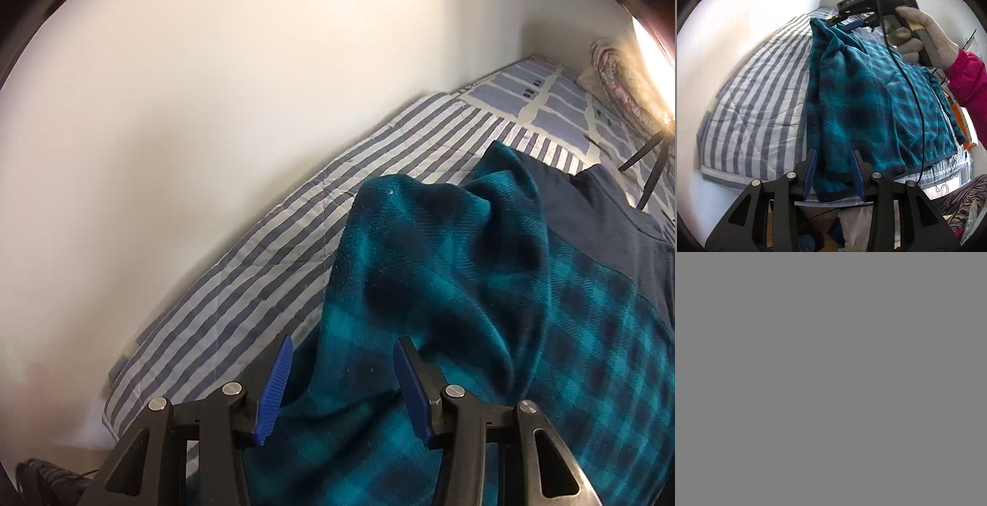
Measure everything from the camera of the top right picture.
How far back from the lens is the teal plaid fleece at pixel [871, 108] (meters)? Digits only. 0.163
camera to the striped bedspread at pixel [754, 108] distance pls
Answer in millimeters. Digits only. 140
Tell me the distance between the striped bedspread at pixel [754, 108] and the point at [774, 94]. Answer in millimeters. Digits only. 36
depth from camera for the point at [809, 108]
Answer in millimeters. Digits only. 162
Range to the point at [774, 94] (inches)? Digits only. 6.3
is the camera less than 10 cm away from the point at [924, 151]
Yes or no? No.
